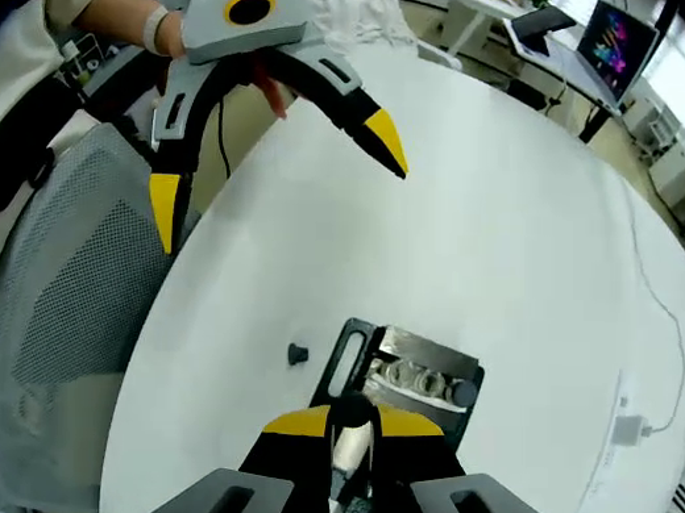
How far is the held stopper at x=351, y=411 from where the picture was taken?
11.2 centimeters

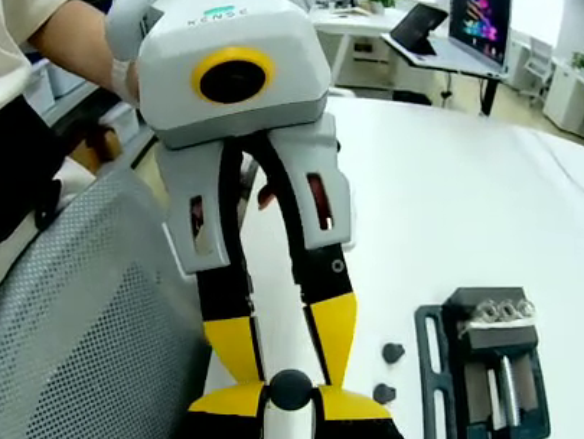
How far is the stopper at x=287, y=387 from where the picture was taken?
10.9 centimeters

